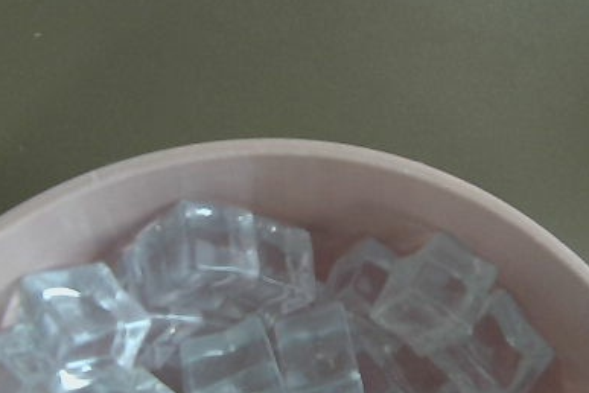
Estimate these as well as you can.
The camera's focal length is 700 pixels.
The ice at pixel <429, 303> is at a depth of 18.4 cm.
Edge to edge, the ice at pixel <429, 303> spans 2.6 cm.
